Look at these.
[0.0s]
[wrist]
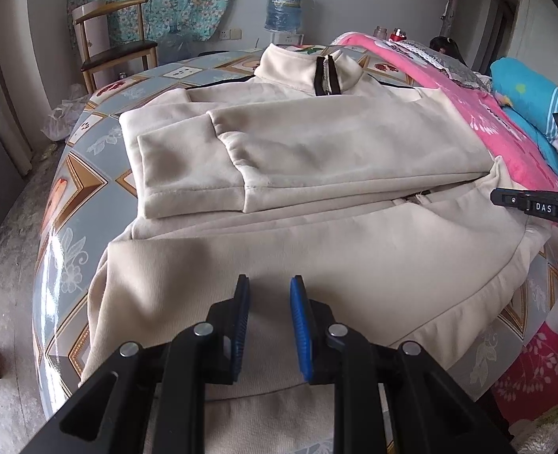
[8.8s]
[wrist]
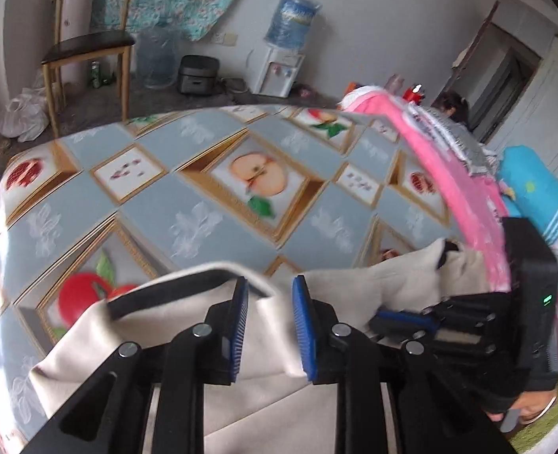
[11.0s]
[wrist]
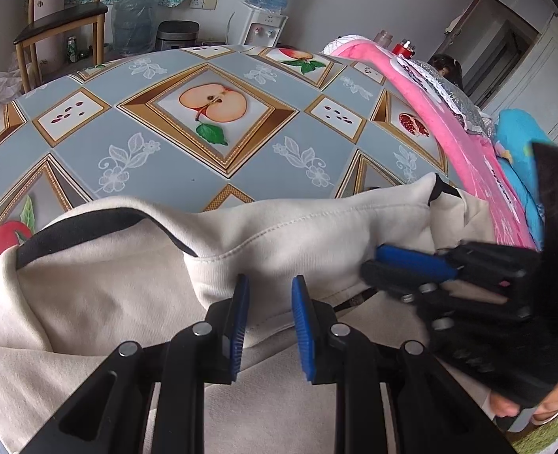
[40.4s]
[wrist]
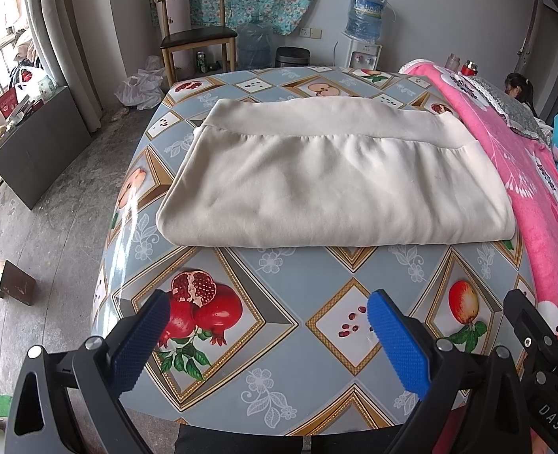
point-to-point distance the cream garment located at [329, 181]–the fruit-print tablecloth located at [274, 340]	17.0 centimeters.
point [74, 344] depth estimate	52.0 centimeters.
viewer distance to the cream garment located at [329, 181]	25.8 centimeters.
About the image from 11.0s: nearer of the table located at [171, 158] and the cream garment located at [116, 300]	The cream garment.
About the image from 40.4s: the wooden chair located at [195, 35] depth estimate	94.4 centimeters.
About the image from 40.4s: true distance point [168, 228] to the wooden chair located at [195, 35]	130.4 centimeters.
